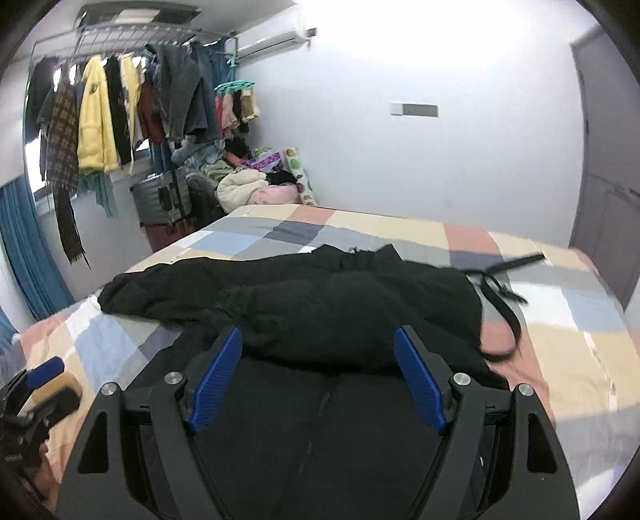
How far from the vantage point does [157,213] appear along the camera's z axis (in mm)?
1658

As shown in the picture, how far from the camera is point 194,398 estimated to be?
62 millimetres

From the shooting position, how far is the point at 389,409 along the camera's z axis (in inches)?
9.79

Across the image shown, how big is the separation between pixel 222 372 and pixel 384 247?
0.568 meters

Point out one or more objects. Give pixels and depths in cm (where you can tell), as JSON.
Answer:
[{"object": "bed", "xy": [559, 320]}, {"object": "black coat", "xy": [321, 315], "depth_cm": 33.7}]

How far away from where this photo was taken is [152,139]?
1303 mm

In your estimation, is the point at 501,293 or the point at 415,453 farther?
the point at 501,293

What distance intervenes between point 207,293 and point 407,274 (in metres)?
0.421

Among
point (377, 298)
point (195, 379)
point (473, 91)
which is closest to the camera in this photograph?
point (195, 379)

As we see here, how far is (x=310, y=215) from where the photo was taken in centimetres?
101.0

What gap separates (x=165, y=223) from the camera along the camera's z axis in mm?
1669

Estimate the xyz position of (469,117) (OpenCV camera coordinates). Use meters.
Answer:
(1.032, -0.983, 1.207)

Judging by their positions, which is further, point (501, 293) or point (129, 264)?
point (129, 264)

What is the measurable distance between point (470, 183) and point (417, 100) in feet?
2.268

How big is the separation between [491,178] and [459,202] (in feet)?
1.037

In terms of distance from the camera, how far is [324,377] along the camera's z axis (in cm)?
31.0

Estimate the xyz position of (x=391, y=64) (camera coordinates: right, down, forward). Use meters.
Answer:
(0.529, -1.414, 1.266)

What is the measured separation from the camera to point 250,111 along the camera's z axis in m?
1.609
